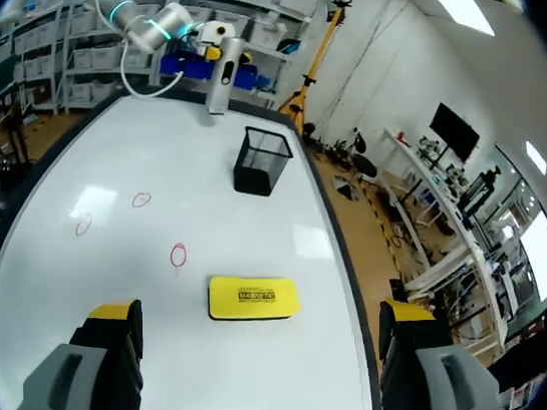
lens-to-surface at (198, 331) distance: 0.197 m
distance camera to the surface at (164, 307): 0.199 m
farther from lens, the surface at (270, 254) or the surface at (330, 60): the surface at (330, 60)
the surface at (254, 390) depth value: 0.168 m
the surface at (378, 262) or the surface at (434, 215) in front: the surface at (378, 262)
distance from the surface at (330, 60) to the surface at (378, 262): 2.142 m
